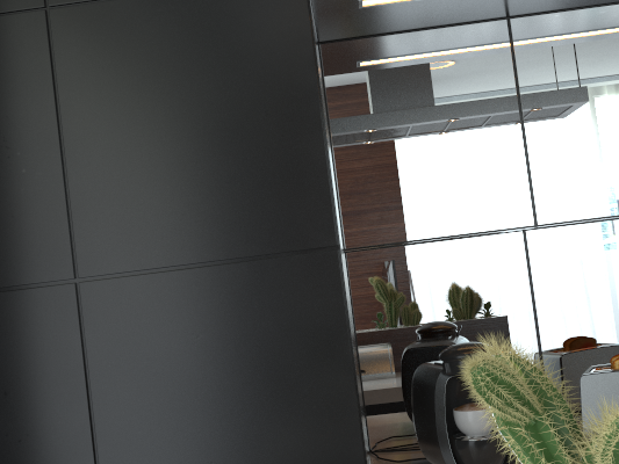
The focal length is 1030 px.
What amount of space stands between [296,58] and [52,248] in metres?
0.67

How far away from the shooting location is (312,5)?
228cm

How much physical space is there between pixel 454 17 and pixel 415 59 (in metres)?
0.15

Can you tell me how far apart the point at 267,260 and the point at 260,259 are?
0.06 ft

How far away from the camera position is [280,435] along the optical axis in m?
2.18

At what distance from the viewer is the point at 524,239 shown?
2.84 m

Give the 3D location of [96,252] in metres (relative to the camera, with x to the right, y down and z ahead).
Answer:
(-0.46, 0.04, 2.21)

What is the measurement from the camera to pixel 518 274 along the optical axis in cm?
283

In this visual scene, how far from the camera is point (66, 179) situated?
7.30 ft

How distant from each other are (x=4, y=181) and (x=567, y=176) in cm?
139

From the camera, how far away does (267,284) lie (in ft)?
7.18

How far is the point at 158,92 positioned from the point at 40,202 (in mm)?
352

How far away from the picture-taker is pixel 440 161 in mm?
2656

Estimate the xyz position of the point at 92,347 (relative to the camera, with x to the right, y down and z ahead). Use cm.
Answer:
(-47, 25, 220)

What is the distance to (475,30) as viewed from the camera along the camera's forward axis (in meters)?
2.66

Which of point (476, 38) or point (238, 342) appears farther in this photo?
point (476, 38)

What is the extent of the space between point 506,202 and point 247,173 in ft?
2.56

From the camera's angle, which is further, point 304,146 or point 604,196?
point 604,196

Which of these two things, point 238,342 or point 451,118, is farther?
point 451,118

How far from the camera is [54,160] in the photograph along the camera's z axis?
2217mm

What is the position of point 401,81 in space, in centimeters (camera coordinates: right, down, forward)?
(24, -39, 267)
